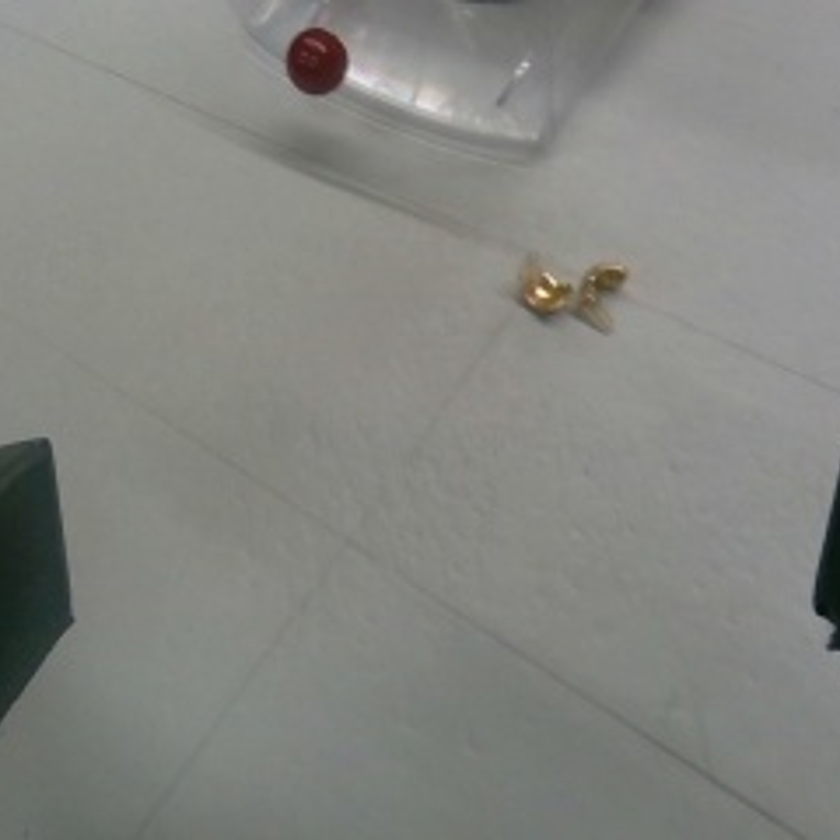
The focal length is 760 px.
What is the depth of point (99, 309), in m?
0.218
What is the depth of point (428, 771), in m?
0.155
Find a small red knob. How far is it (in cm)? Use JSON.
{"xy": [316, 61], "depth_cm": 20.4}
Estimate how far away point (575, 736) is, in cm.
15.4
